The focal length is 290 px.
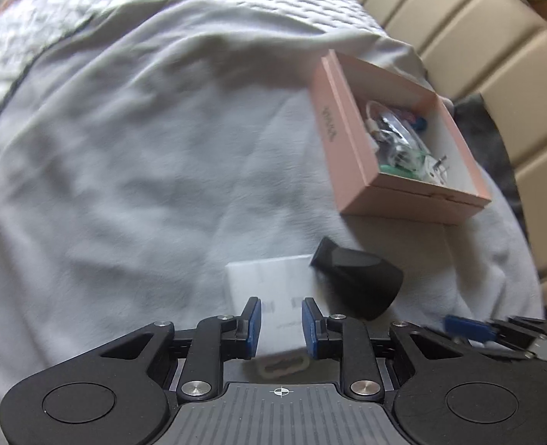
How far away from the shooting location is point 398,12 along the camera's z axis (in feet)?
1.92

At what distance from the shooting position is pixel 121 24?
11.63 inches

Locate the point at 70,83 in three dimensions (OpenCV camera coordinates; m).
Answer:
(-0.221, -0.154, 0.226)

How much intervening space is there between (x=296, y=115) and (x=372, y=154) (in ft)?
0.41

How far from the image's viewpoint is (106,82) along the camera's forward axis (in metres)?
0.25

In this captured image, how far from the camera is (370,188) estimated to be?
235 mm

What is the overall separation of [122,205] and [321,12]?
0.66 m

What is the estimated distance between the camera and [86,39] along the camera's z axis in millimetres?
274

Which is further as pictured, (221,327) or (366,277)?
(366,277)

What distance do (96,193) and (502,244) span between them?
507mm

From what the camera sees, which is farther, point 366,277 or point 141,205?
point 141,205

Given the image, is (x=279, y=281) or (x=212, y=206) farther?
(x=212, y=206)

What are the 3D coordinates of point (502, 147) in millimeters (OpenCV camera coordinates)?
(399, -137, 370)

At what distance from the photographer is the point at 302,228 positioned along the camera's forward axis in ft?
0.82

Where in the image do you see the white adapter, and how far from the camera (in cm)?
(270, 285), 19.4 cm

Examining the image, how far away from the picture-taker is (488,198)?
10.91 inches

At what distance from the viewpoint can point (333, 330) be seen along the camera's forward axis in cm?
9.9

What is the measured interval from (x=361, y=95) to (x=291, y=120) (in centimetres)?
13.4
